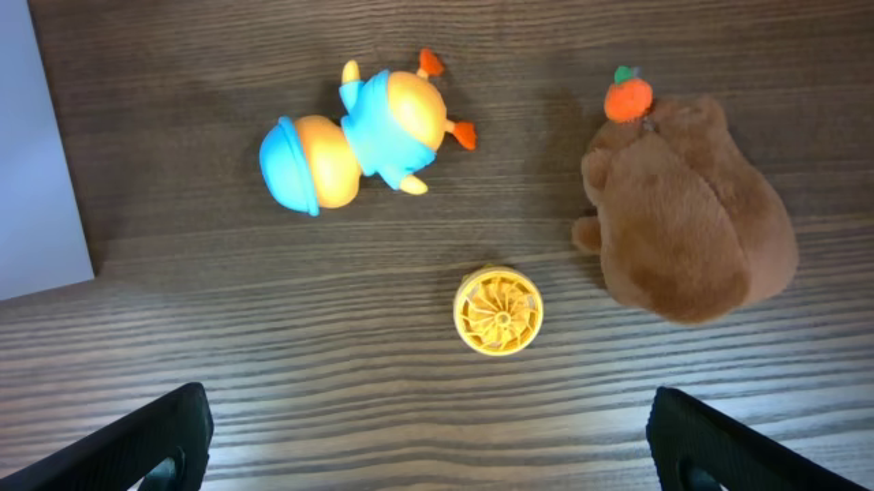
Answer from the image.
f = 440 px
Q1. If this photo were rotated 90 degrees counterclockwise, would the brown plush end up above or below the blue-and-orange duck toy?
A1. above

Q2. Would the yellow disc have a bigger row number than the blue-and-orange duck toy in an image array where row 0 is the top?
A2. yes

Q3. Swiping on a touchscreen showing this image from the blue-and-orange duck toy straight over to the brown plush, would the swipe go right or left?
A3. right

